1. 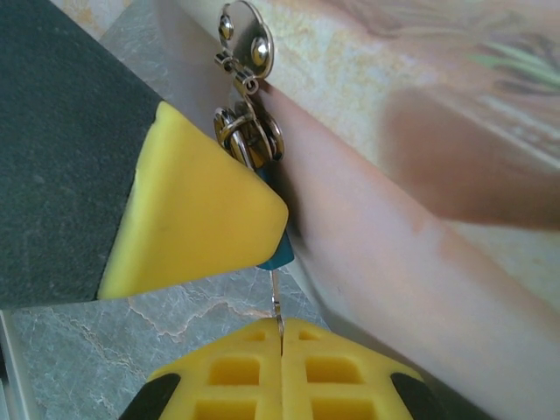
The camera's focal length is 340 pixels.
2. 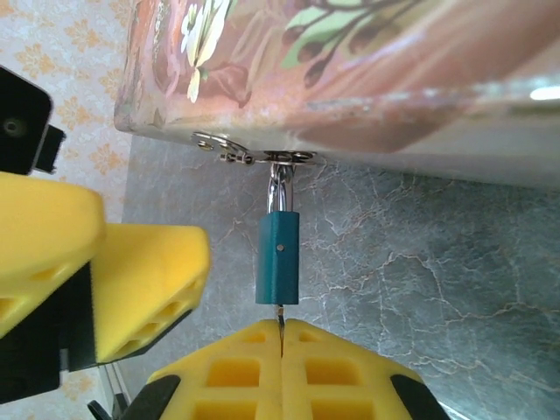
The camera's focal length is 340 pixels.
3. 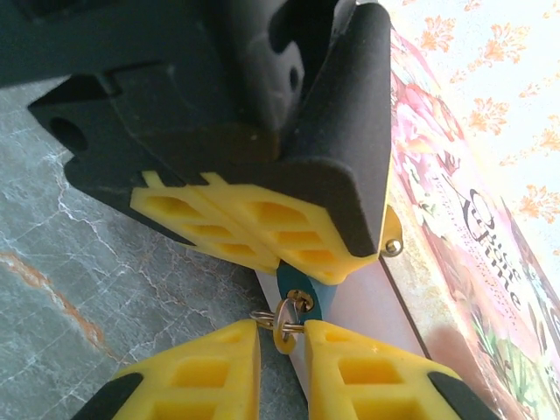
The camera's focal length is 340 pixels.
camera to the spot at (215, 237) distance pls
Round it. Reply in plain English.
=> 8 cm, roughly.
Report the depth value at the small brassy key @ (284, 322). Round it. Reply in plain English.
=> 9 cm from the camera.
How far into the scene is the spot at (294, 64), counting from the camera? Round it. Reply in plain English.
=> Estimated at 4 cm.
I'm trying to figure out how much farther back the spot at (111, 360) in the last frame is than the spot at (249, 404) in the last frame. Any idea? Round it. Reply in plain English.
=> Just about 8 cm.
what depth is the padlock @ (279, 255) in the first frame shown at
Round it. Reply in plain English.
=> 9 cm, roughly.
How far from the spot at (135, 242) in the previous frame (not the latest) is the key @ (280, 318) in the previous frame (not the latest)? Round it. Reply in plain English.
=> ~7 cm
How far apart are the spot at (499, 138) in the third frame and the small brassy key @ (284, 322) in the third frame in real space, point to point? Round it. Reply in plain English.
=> Estimated: 51 cm.
